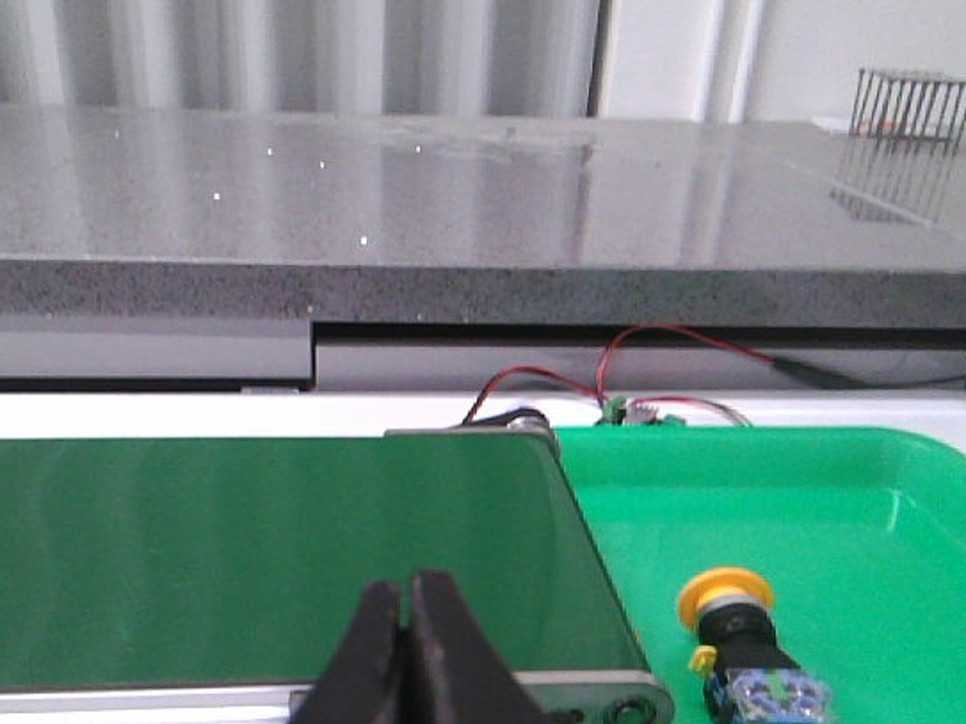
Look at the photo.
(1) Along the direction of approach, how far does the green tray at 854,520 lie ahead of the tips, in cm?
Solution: 31.6cm.
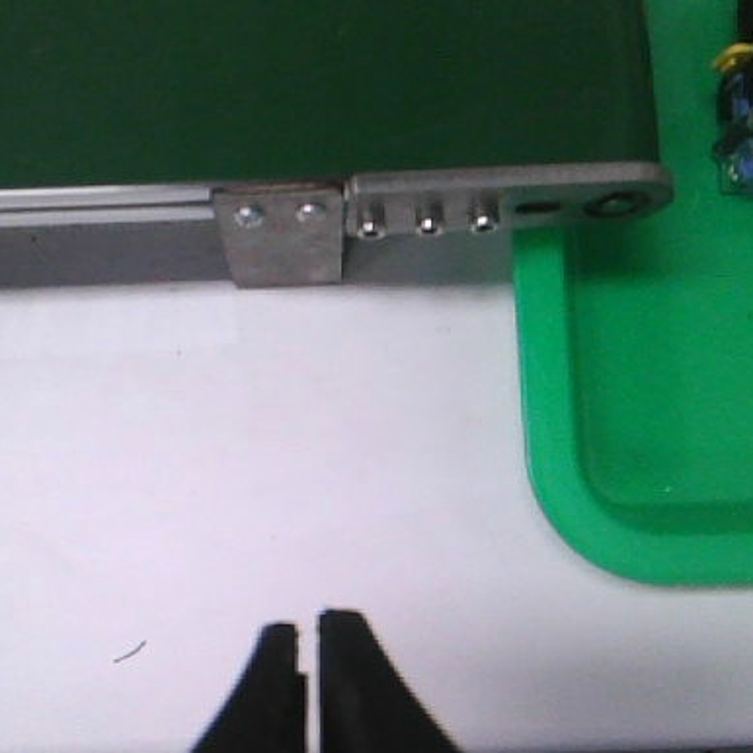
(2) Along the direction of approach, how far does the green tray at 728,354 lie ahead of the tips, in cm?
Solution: 18.8cm.
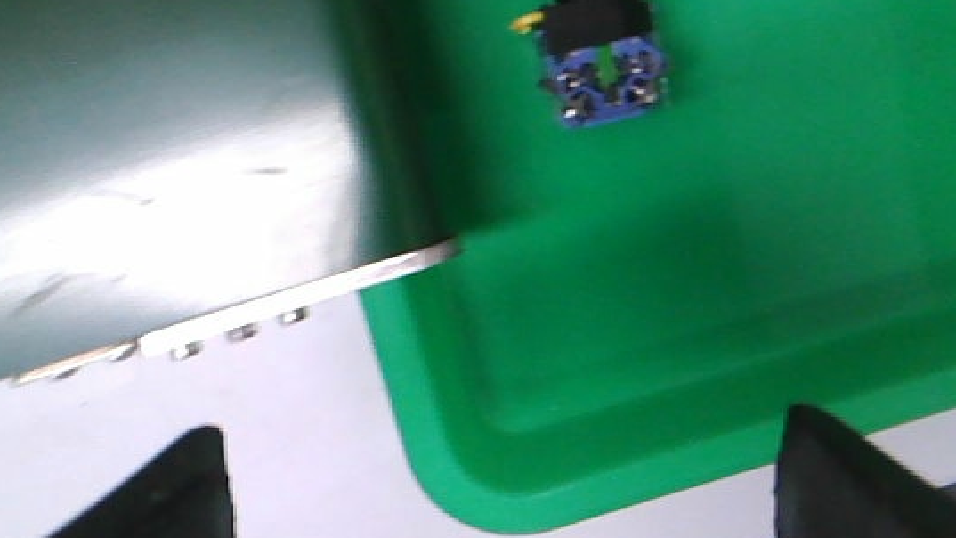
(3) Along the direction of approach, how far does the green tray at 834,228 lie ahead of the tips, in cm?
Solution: 18.2cm.
